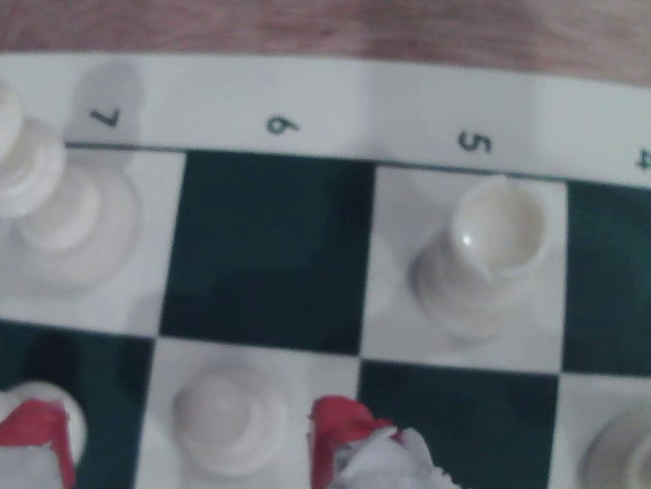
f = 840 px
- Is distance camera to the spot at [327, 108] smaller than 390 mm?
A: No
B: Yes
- B: Yes
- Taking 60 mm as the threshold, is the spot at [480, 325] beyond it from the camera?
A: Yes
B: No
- A: Yes
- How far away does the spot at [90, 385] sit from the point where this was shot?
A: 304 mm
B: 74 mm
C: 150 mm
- C: 150 mm
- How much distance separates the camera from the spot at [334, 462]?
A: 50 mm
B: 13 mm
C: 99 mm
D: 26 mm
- C: 99 mm
